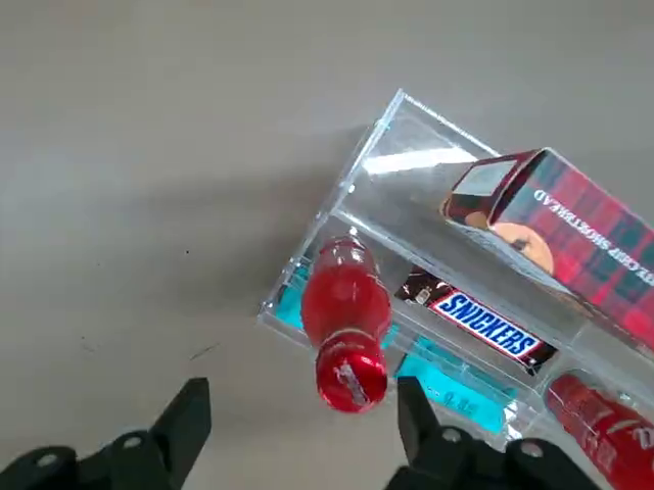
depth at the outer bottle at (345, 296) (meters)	0.20
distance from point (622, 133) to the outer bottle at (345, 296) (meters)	0.36
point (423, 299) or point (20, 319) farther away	point (20, 319)
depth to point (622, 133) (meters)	0.38
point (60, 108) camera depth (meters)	0.38
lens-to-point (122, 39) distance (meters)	0.37
